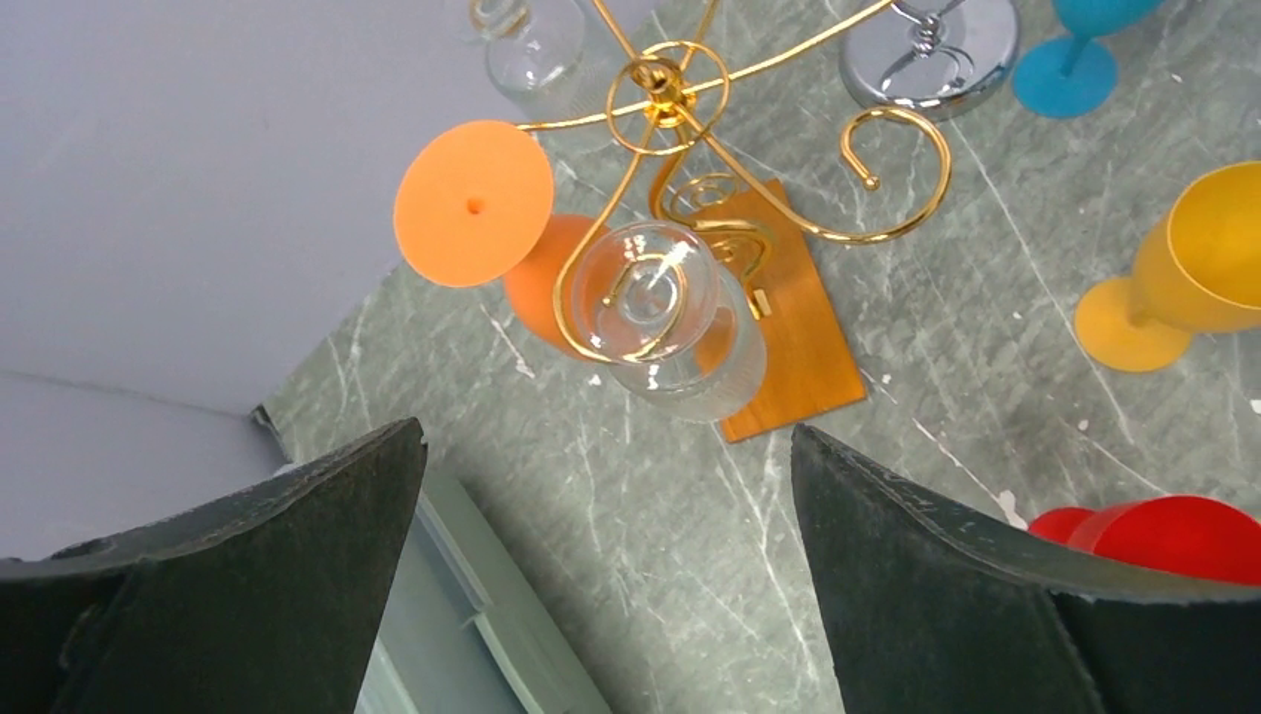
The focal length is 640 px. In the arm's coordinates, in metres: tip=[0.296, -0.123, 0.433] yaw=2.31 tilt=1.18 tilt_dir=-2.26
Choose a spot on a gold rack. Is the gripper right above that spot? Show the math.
Gold rack: pixel (659, 73)
Where the gripper would land: (780, 511)
Gap right in the image ~ -0.009 m
Gap up in the image ~ 0.167 m
Image right, in the arm's axes = (cos(yaw), sin(yaw)) = (cos(2.31), sin(2.31)) = (-0.674, 0.739)
Image up, in the arm's axes = (-sin(yaw), cos(yaw)) = (-0.739, -0.674)
Move = gap right * image right + gap up * image up = -0.009 * (-0.674, 0.739) + 0.167 * (-0.739, -0.674) = (-0.117, -0.119) m
Target = tip + move = (0.296, -0.123) + (-0.117, -0.119) = (0.179, -0.242) m
Distance to move = sqrt((-0.117)**2 + (-0.119)**2) = 0.167 m
Lined up (within 0.02 m)? 0.167 >= 0.02, so no
